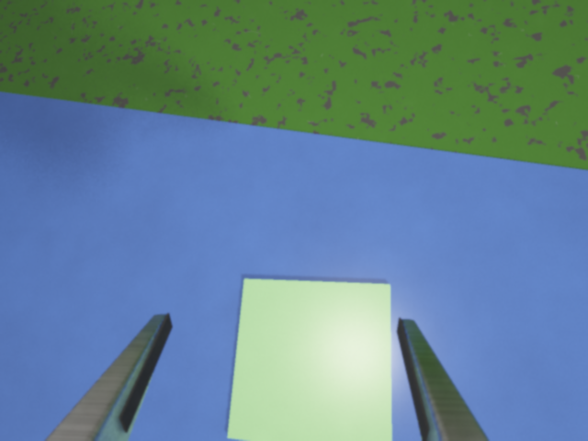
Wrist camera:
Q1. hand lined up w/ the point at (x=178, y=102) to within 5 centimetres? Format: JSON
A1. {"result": false}

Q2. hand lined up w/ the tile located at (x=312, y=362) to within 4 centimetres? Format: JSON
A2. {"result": false}

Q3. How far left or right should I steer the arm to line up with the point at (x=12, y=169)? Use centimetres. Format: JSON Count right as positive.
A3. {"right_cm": -22.5}

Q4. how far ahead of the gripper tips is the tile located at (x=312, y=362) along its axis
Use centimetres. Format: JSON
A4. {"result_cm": 5.6}

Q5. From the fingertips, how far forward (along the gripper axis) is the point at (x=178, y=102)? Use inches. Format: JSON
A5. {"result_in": 8.1}

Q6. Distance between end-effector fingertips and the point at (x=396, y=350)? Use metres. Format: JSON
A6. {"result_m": 0.114}

